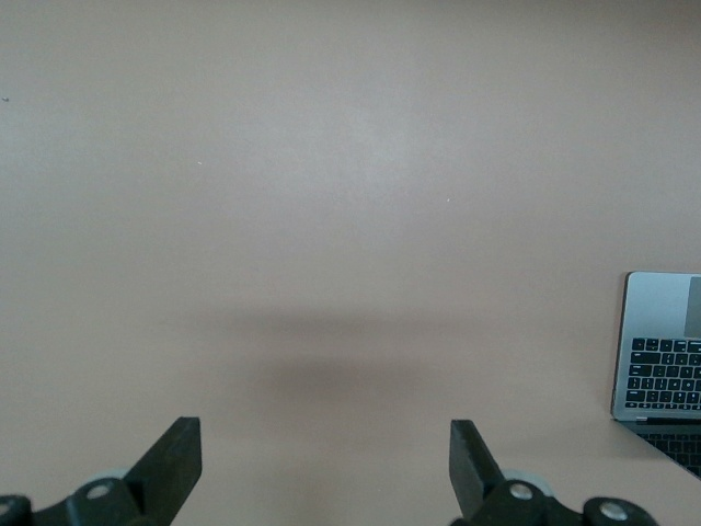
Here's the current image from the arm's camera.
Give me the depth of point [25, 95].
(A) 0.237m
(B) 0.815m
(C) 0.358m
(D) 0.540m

D

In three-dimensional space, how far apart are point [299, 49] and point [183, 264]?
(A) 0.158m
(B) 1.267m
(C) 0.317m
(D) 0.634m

C

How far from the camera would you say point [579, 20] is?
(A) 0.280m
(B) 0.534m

B

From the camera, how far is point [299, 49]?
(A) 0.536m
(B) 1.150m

A

